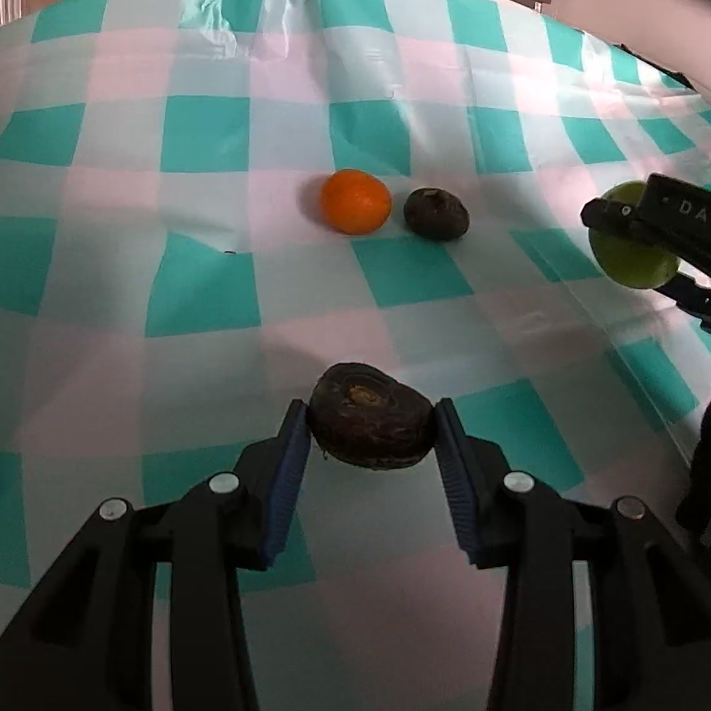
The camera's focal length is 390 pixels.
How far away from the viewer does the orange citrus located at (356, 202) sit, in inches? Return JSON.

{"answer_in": 8.1}

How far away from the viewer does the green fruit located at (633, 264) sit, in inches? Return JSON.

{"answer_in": 6.8}

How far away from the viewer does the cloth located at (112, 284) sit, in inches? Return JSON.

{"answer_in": 5.5}

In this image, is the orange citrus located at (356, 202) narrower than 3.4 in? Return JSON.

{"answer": true}

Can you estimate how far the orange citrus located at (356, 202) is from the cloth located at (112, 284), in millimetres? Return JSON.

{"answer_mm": 132}

